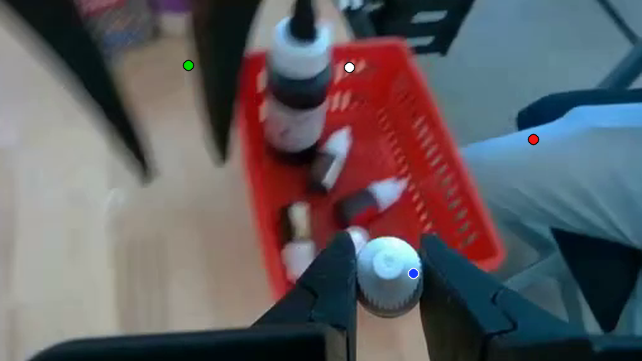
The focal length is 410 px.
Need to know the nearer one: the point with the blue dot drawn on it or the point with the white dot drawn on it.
The point with the blue dot drawn on it
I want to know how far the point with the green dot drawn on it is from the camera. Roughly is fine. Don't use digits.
Thirty centimetres
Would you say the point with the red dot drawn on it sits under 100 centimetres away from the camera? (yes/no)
Yes
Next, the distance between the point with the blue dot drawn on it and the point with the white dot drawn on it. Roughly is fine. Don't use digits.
Nineteen centimetres
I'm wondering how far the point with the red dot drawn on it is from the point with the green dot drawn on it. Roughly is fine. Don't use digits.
Fifty-four centimetres
